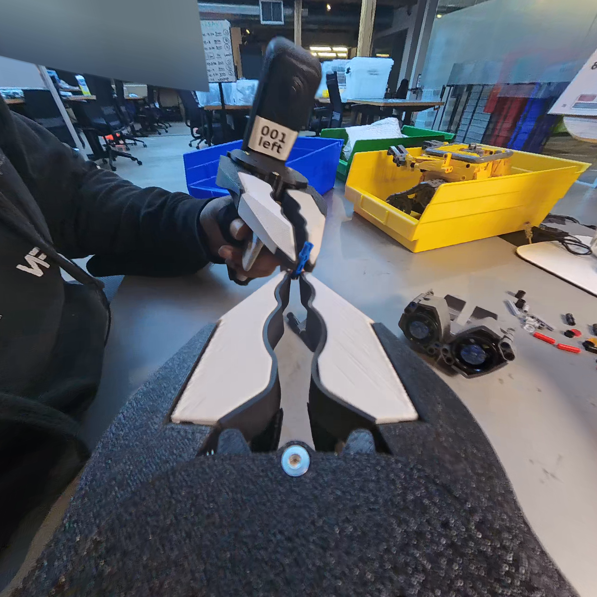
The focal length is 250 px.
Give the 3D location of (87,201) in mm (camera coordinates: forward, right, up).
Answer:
(300, -253, 117)

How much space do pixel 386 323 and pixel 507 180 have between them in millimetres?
272

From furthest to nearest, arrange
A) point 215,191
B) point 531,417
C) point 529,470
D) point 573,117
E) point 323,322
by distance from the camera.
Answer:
point 215,191, point 573,117, point 531,417, point 529,470, point 323,322

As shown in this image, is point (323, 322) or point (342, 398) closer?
point (342, 398)

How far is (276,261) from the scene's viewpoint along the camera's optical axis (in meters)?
0.24

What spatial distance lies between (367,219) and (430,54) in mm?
6419

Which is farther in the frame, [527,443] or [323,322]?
[527,443]

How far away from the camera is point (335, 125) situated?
3.23 m

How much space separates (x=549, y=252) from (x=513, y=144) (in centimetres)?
502.6

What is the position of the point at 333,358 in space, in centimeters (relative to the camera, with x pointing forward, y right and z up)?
(8.0, 1.1, -1.9)

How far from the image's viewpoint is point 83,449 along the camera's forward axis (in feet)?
0.56

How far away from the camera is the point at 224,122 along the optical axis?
7.745 feet

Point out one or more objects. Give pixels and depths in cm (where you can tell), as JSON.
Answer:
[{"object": "grey wheeled brick assembly", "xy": [452, 336]}, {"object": "yellow bin", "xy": [468, 219], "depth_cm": 36.4}]

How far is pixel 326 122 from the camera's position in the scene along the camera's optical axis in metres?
3.88

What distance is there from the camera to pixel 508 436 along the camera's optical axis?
0.586 feet

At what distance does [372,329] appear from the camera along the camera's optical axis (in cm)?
9.3

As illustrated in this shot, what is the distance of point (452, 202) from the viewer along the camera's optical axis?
0.33 metres

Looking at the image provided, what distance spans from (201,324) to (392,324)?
202 millimetres
